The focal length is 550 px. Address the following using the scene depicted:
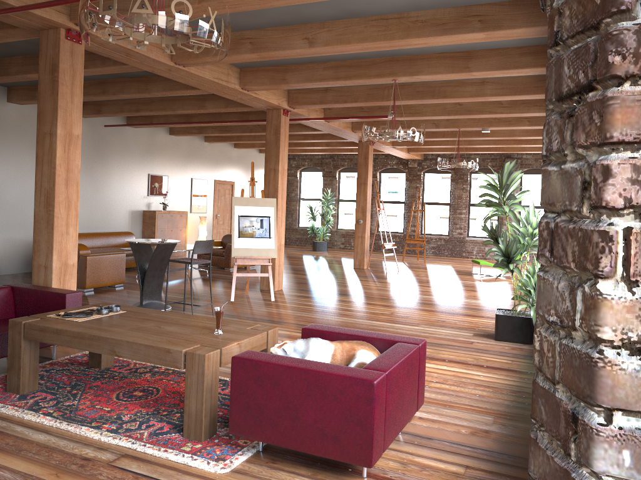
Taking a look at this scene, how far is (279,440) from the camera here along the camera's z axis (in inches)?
118

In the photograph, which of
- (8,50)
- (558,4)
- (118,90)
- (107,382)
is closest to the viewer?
(558,4)

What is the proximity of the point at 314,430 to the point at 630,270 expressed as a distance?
2.55 metres

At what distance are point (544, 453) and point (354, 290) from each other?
30.0 feet

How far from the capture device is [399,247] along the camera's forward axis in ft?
59.0

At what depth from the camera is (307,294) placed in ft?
30.1

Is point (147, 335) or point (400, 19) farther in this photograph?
point (400, 19)

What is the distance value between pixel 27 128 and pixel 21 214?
5.28ft

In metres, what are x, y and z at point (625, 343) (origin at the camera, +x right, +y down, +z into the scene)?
(0.36, 0.15, 0.65)

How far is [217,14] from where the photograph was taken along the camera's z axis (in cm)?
292

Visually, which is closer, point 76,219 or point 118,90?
point 76,219

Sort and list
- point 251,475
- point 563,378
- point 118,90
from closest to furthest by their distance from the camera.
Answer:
point 563,378
point 251,475
point 118,90

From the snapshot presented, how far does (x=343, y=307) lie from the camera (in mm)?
8090

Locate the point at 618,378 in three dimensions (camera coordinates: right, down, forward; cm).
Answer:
(35, 19, 64)

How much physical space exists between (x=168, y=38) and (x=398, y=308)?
19.3 feet

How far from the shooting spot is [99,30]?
3.23 metres

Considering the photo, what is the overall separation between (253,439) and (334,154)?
16.2 meters

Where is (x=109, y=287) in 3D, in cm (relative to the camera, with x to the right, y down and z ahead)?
(-347, 120, 913)

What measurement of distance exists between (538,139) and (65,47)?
10855 millimetres

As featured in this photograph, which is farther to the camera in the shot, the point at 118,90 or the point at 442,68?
the point at 118,90

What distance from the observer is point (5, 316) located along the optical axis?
512cm

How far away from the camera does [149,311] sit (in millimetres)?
4526

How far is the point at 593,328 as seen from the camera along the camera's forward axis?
67cm
